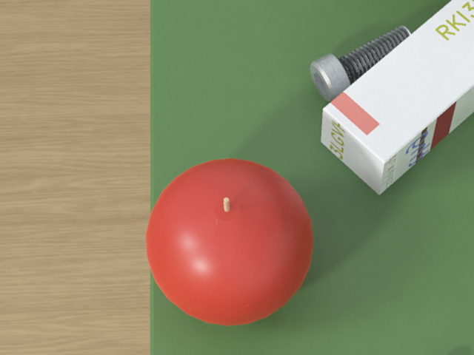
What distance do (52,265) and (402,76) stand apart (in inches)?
31.31

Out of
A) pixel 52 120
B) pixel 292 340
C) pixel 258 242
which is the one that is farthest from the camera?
pixel 52 120

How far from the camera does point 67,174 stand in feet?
4.844

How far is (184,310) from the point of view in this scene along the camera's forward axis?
2.132 feet

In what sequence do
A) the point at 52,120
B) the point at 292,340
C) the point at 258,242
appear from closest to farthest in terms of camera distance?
the point at 258,242, the point at 292,340, the point at 52,120

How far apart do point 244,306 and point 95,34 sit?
963 millimetres

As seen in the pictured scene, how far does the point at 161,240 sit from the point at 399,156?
0.136m

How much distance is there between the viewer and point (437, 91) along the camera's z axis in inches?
27.40

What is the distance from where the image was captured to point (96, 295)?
1.413m

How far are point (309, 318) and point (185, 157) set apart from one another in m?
0.113

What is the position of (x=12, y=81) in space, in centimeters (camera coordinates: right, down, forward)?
(-25.4, -10.9, 153.1)

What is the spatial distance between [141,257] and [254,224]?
0.814 meters

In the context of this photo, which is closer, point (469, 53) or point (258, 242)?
point (258, 242)

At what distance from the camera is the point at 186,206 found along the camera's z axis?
2.079ft

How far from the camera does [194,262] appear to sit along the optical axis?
24.66 inches

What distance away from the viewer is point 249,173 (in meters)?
0.643

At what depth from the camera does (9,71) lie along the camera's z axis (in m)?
1.537

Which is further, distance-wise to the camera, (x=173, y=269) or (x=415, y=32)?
(x=415, y=32)

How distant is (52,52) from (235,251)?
963mm

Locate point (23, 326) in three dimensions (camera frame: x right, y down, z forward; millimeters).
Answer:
(-222, 155, 1400)

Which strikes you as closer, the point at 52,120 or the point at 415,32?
the point at 415,32

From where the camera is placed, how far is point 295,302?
2.256 ft

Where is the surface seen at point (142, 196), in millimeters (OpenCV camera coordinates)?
(-102, 21, 1462)
